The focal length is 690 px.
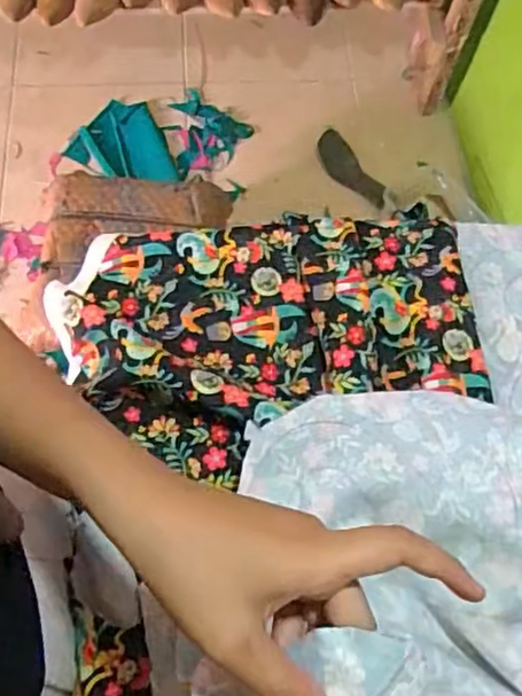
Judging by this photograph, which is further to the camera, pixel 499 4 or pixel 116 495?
pixel 499 4

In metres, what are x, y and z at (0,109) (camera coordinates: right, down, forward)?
(-0.595, -0.550, 1.539)

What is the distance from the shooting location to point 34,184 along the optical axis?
59.44 inches

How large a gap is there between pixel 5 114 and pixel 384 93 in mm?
894

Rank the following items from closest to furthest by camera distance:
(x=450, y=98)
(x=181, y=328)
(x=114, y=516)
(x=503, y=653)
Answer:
(x=114, y=516) < (x=503, y=653) < (x=181, y=328) < (x=450, y=98)

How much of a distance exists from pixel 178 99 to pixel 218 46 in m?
0.167

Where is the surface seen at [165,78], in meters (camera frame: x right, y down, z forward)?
(-0.224, -0.634, 1.573)

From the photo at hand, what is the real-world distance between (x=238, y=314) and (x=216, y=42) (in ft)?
3.947

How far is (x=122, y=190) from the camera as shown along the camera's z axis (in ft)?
3.729

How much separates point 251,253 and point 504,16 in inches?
37.77

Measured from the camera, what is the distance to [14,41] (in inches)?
61.70

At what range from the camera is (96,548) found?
494 millimetres

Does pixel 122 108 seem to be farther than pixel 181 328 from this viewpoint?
Yes

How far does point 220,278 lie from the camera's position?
61.5 centimetres

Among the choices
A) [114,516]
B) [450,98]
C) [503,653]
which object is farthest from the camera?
[450,98]

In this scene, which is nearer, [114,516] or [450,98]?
[114,516]

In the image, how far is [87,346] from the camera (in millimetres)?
569

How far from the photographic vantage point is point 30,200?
1.497 metres

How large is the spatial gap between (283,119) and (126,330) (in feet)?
3.730

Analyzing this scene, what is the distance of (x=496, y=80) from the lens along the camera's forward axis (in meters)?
1.342

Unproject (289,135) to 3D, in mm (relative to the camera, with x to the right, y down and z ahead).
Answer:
(63, -487, 1540)

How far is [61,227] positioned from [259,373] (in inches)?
25.82

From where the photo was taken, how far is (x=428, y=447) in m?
0.499
